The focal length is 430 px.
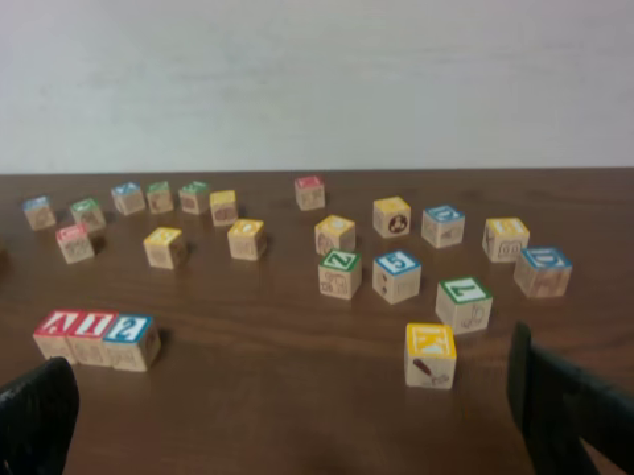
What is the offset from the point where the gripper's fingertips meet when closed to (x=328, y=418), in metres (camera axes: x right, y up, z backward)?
(0.015, -0.084, -0.186)

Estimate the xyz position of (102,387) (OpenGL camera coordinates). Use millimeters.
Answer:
(-160, -112, -307)

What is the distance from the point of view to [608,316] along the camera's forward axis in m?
0.353

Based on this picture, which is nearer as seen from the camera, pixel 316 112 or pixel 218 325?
pixel 218 325

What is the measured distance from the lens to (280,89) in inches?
22.74

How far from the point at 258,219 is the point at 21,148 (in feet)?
1.528

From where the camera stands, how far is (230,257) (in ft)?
1.465

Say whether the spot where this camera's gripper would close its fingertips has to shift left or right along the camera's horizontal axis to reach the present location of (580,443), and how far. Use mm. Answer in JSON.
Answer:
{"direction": "right", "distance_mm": 56}

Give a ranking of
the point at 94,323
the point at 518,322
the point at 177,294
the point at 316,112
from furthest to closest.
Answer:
the point at 316,112 → the point at 177,294 → the point at 518,322 → the point at 94,323

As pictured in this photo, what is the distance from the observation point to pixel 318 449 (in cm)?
26.3

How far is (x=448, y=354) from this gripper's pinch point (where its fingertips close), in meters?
0.216

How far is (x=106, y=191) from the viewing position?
611 millimetres

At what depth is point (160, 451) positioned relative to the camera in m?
0.263

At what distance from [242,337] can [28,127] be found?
1.862 ft

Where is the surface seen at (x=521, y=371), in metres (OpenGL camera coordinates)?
(0.043, -0.028, -0.094)

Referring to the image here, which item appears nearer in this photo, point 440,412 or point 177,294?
point 440,412

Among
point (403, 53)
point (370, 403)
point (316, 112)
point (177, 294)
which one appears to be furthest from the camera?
point (316, 112)

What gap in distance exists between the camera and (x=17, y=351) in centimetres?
33.9

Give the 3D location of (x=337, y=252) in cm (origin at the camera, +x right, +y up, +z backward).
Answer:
(1.8, -1.4, -38.9)

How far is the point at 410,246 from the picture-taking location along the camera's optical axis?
451 mm

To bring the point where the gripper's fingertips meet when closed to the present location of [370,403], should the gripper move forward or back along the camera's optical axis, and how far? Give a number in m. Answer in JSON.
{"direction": "forward", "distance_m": 0.196}

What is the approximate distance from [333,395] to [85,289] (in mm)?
272

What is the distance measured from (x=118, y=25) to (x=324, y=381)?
0.539 m

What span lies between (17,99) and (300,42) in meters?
0.454

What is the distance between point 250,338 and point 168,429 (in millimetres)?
93

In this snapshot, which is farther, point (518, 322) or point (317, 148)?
point (317, 148)

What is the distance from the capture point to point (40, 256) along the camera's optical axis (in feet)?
1.531
